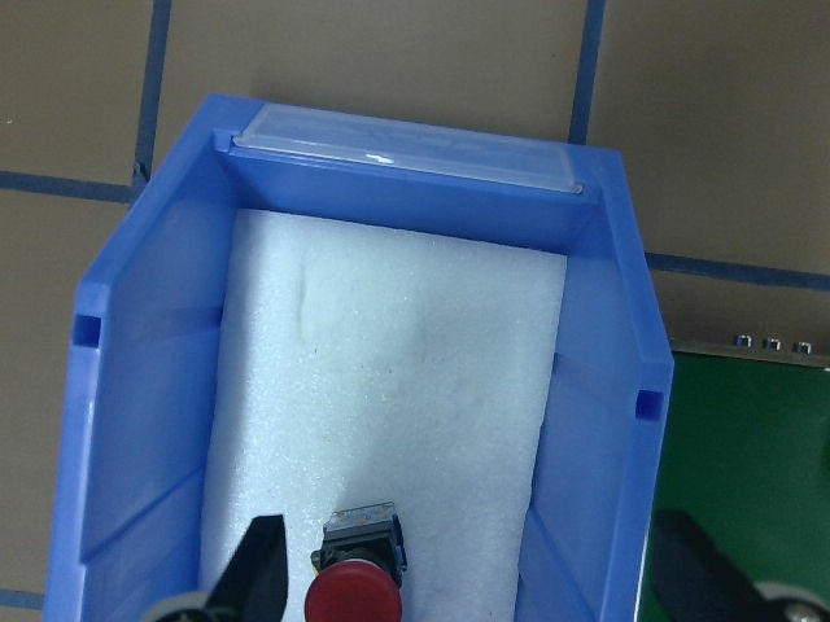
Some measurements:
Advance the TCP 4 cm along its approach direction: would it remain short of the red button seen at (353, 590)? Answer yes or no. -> Yes.
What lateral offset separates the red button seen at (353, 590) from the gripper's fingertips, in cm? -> Left by 3.9 cm.
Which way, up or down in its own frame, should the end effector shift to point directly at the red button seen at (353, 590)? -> Down.
